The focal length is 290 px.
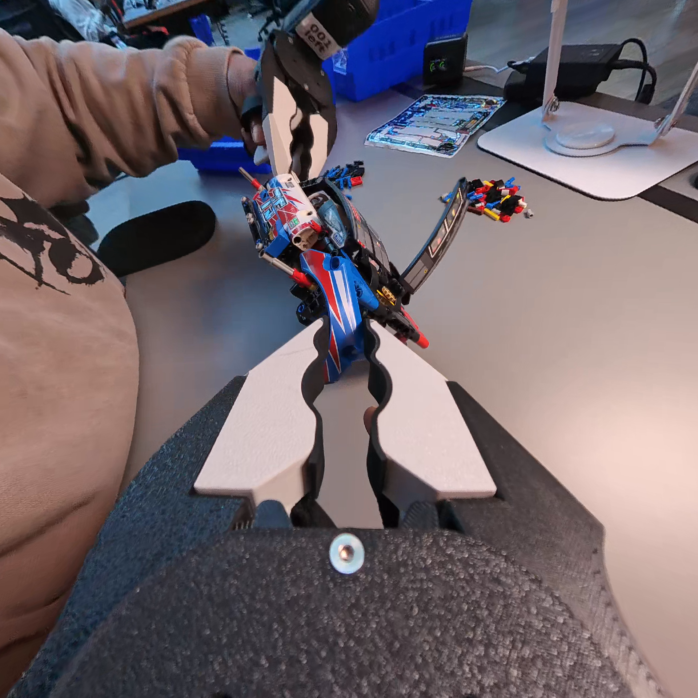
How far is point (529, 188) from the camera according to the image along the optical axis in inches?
14.01

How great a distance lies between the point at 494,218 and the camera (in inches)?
13.26

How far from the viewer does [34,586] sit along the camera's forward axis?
19.1 cm

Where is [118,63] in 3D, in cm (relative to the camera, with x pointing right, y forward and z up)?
(-25.9, 32.9, 32.1)

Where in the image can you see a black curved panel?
(438,241)

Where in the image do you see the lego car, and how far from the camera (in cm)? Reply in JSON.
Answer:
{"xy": [325, 241], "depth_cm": 18.3}

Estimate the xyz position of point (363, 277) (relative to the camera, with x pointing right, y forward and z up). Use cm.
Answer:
(0.9, 17.8, 4.3)

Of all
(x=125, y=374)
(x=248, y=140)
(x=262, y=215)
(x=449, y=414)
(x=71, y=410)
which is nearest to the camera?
(x=449, y=414)

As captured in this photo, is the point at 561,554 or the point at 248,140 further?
the point at 248,140

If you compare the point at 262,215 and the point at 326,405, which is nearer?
the point at 262,215

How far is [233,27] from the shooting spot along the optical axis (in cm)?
389.9

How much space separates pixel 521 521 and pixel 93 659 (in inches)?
2.80

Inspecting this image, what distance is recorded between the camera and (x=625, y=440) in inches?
7.68

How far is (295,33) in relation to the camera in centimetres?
29.0

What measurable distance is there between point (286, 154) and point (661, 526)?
0.384m

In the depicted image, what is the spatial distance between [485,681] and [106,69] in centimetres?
54.2

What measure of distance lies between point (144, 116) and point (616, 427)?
55.6 cm

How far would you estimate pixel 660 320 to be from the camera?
0.235 meters

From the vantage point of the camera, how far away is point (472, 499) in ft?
0.204

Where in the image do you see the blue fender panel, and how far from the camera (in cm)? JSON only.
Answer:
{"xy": [341, 302], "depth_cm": 14.6}

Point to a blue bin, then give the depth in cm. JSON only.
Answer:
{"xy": [396, 49], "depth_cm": 56.9}

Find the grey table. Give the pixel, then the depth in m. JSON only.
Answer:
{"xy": [529, 340], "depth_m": 0.249}

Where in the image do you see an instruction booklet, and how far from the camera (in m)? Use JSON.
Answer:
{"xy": [434, 124], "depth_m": 0.482}
